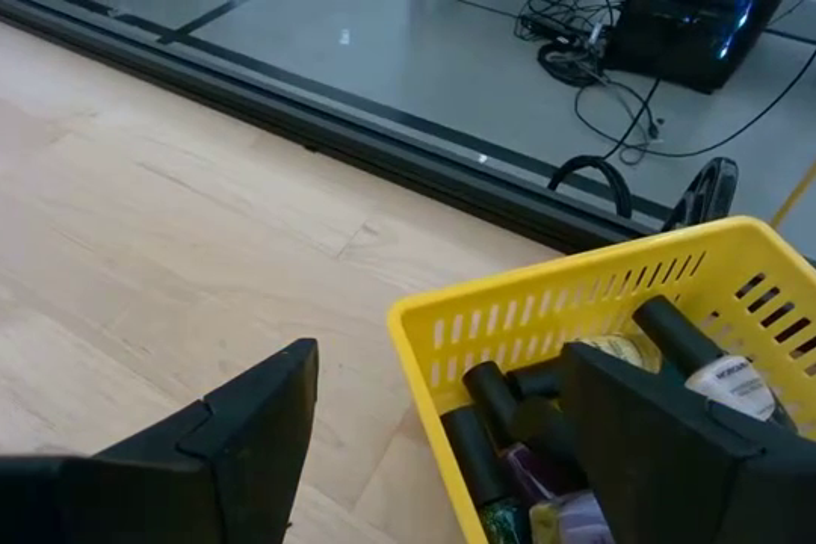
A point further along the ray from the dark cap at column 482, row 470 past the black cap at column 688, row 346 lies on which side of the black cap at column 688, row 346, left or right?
Right
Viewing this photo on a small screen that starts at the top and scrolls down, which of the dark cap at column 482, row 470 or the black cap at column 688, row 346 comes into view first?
The black cap
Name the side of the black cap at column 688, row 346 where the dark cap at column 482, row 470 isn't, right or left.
Right
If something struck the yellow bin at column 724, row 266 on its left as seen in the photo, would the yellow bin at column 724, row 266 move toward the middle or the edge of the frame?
The edge
